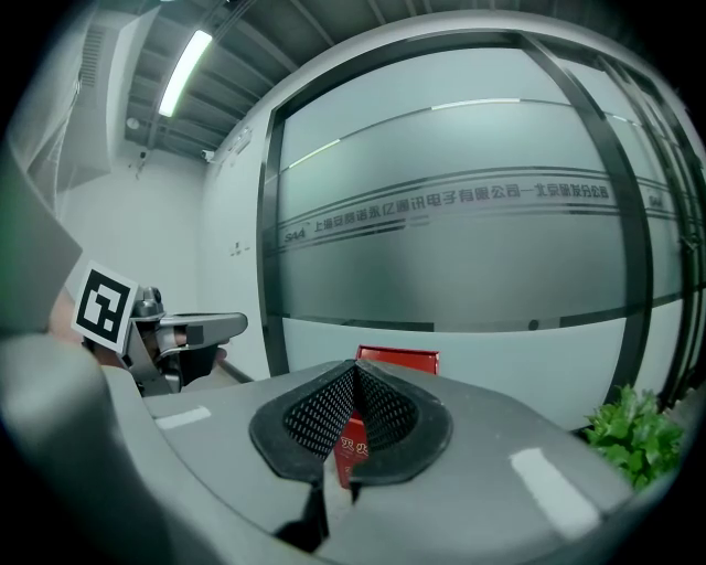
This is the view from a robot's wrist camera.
greater camera distance (pixel x=225, y=198, the lid located at x=396, y=359): pixel x=225, y=198
viewer distance to pixel x=434, y=337: 63.6 cm
lens-to-pixel x=475, y=174 distance: 52.4 cm
the lid located at x=396, y=359 to pixel x=270, y=248 straight line: 101.8 cm
measured distance pixel x=475, y=174 to pixel x=259, y=353: 173.7 cm
pixel x=270, y=248 depth (from camera): 106.1 cm
distance pixel x=225, y=198 to pixel x=248, y=348: 161.9 cm
measured distance pixel x=302, y=166 to pixel x=434, y=337: 125.9 cm
